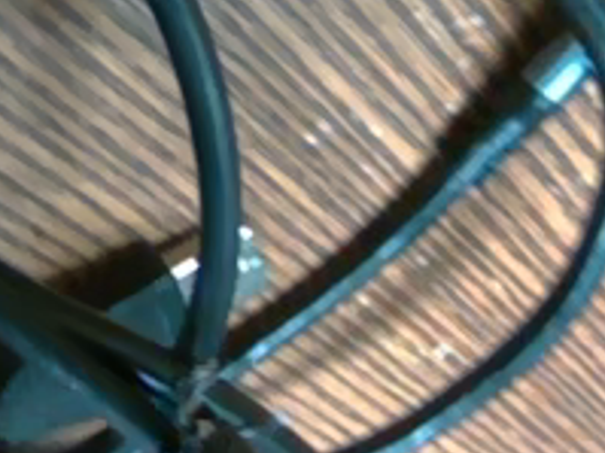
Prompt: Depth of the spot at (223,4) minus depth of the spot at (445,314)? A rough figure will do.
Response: -52 millimetres

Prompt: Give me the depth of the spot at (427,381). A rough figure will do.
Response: 175 millimetres

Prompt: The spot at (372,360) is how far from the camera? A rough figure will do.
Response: 165 millimetres

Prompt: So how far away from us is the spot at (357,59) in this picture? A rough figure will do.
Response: 127 millimetres

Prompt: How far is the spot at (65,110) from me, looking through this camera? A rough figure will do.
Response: 113 millimetres

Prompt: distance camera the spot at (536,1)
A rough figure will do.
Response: 134 millimetres

